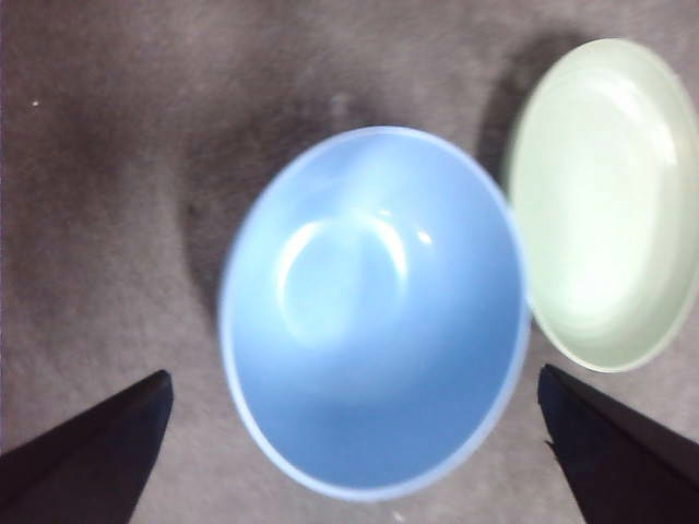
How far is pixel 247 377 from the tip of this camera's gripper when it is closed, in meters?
0.064

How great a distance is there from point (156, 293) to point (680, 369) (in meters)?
0.397

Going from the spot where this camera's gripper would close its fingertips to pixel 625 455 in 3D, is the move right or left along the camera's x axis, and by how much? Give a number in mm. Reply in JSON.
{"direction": "right", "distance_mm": 46}

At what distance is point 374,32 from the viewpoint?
240 millimetres

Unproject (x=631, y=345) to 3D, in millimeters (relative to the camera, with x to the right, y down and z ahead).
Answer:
(178, 54, 324)

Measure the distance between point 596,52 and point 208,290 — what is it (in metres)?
0.253

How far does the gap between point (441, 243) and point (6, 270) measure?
17.2 centimetres

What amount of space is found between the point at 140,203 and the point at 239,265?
0.188 ft

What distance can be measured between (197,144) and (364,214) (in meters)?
0.077

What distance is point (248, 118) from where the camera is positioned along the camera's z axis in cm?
21.1

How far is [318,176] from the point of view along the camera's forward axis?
0.188 metres

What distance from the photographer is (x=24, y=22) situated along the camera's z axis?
170mm

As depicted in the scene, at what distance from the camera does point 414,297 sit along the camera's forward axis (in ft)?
0.790

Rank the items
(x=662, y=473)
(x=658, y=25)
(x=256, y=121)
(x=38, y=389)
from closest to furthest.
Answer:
1. (x=662, y=473)
2. (x=38, y=389)
3. (x=256, y=121)
4. (x=658, y=25)

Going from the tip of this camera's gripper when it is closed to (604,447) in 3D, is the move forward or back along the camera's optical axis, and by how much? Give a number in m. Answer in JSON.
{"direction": "back", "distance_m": 0.030}

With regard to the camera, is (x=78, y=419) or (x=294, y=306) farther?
(x=294, y=306)

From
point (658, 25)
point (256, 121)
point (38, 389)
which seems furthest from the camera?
point (658, 25)

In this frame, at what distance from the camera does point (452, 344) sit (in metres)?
0.234

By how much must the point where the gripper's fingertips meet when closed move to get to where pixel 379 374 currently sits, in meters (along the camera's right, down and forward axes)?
(0.009, 0.023, 0.109)

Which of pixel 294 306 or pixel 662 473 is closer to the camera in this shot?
pixel 662 473

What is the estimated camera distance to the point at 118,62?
7.30 inches

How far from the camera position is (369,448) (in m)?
0.203

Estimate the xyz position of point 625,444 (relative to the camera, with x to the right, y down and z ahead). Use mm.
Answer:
(47, 32, 87)

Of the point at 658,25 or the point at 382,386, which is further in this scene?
the point at 658,25

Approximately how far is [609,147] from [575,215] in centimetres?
5.5

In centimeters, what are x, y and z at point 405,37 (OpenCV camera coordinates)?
(2.4, -11.2, 24.9)

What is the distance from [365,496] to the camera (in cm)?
17.9
